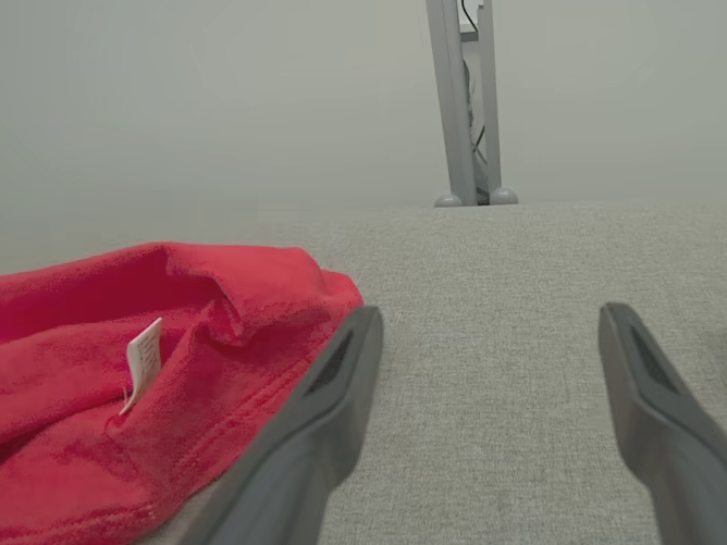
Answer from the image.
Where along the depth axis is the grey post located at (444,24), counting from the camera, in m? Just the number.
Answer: 0.608
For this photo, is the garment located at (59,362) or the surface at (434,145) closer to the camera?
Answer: garment located at (59,362)
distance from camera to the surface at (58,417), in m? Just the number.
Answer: 0.231
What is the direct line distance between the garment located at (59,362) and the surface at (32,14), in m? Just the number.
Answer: 0.626
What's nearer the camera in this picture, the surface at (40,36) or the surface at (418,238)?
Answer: surface at (418,238)
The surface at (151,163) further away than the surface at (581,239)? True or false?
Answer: True.
